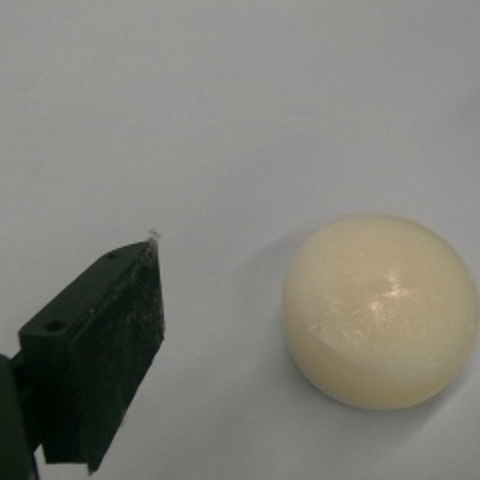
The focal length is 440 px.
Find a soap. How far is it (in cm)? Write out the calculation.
Position in the image: (379, 307)
Edges: (283, 312), (479, 312)
Apparent span = 479 - 283 = 196 px
True span ≈ 6.4 cm
Distance from the camera = focal length × true span / apparent span = 440 × 6.4 / 196 = 14.4 cm
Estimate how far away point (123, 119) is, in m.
0.231
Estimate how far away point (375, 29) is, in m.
0.288
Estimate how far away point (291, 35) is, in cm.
28.1
